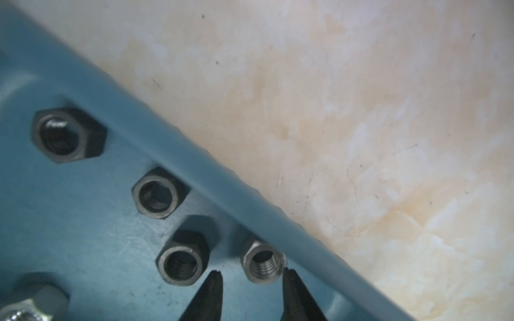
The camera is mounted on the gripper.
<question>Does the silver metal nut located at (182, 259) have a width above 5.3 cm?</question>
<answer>Nope</answer>
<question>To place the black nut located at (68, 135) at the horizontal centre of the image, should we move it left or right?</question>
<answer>Right</answer>
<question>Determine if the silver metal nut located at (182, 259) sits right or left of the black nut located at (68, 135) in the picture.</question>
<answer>Right</answer>
